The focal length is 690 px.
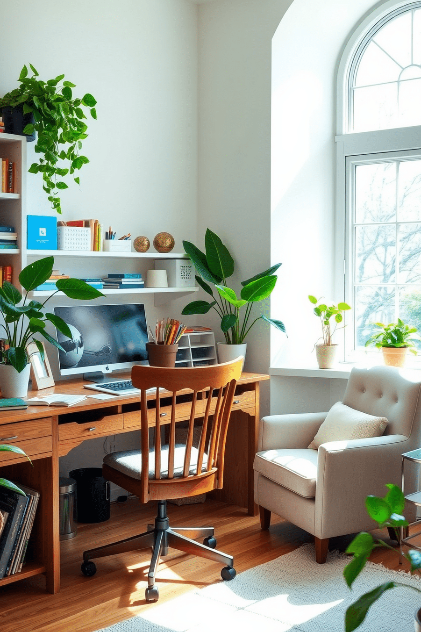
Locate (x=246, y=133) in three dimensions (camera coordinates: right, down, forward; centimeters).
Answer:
(21, -109, 411)

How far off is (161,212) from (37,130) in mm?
1169

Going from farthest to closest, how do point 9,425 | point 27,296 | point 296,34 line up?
point 296,34 > point 27,296 > point 9,425

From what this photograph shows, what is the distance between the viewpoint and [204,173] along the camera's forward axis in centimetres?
436

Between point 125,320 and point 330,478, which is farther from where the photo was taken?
point 125,320

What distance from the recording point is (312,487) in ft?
10.2

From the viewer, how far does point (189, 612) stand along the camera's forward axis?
2692 mm

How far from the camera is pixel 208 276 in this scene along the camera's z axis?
13.2 feet

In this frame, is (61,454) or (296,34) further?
(296,34)

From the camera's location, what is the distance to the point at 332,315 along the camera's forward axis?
432 centimetres

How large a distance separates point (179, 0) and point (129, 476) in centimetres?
290

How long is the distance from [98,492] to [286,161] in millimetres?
2167

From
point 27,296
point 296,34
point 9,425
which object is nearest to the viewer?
point 9,425

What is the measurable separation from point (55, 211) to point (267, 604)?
7.05 feet

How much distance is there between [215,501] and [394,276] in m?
1.73

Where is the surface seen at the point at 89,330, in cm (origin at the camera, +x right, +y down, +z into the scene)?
(-62, 7, 351)

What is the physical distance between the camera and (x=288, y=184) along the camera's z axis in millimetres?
4120

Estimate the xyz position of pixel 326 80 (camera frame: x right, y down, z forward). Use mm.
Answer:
(730, -1480, 4314)

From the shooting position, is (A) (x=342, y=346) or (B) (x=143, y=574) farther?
(A) (x=342, y=346)

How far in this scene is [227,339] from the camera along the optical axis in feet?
13.2

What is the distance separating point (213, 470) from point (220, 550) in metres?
0.55

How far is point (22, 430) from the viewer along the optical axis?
2.74 meters

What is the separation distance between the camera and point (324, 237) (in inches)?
172
